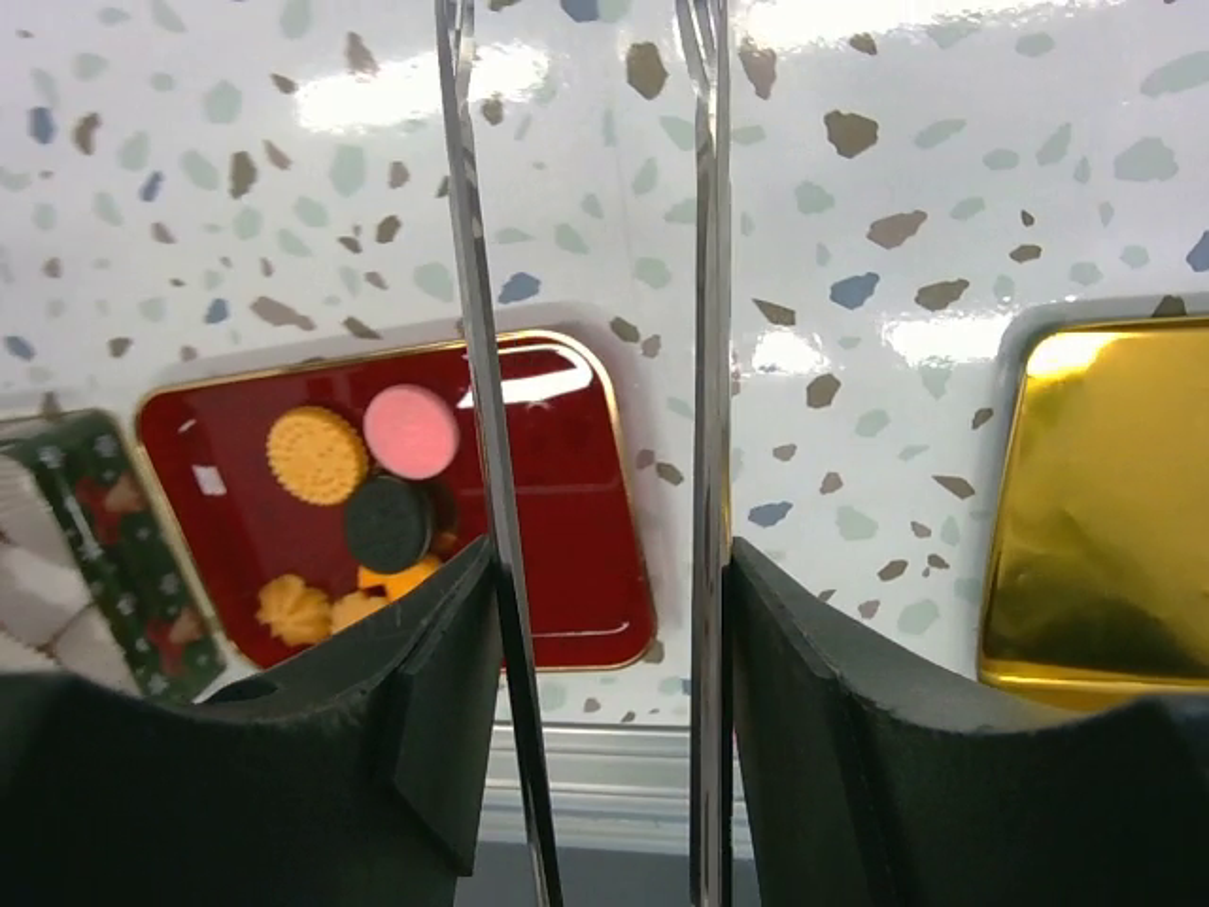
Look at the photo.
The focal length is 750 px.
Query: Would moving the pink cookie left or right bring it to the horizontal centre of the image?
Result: right
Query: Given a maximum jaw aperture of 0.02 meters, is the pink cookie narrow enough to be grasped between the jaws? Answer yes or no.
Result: no
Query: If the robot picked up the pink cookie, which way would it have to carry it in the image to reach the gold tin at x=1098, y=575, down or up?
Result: down
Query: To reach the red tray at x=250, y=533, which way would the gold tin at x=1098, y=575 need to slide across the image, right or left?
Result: left
